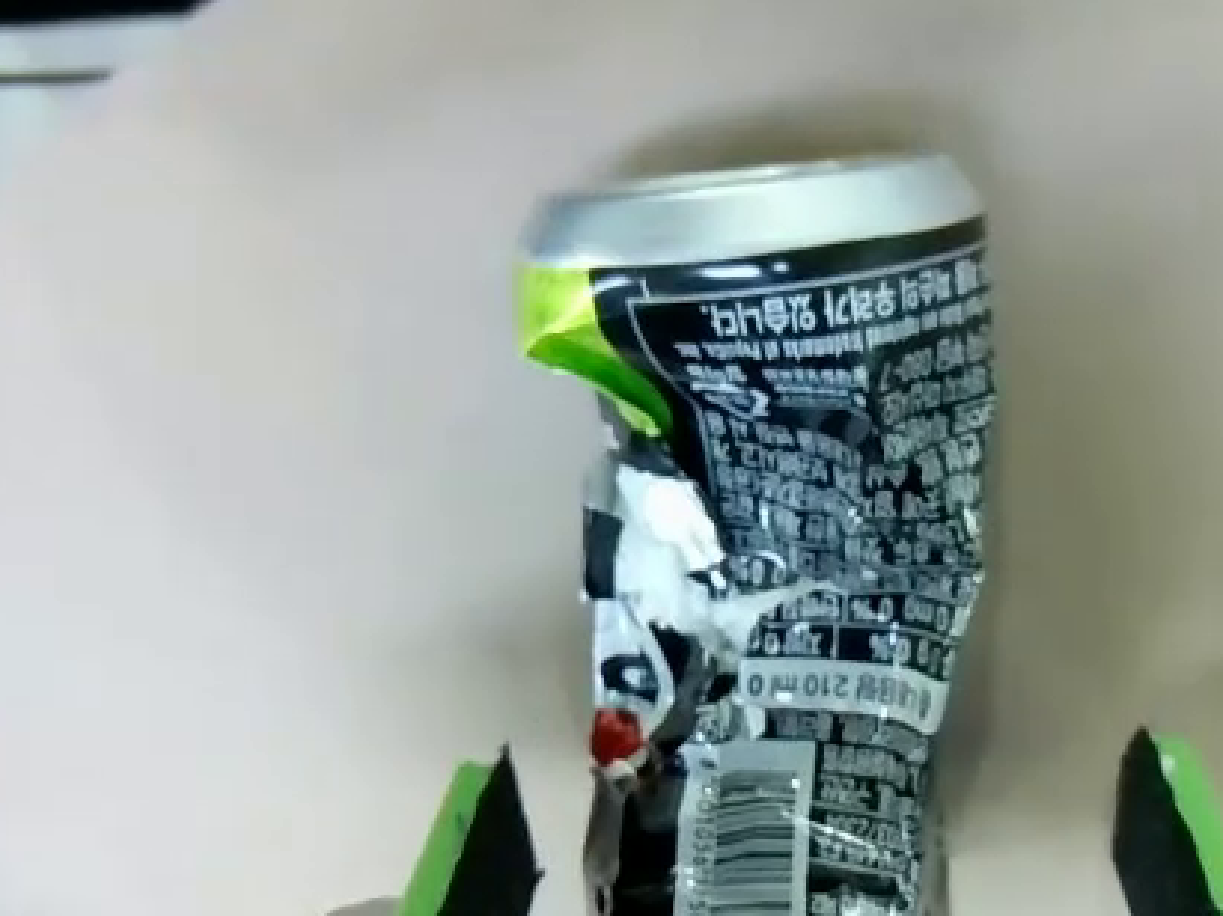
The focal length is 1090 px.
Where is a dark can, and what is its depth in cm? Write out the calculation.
Location: (769, 620)
Edges: (593, 636), (978, 601)
Span in pixels = sqrt((978 - 593)^2 + (636 - 601)^2) = 387 px
Actual span ≈ 4.4 cm
Distance from the camera = focal length * actual span / span in pixels = 1090 * 4.4 / 387 = 12.4 cm
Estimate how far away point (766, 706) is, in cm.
11.6
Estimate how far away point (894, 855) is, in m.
0.118
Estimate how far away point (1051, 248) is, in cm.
13.3
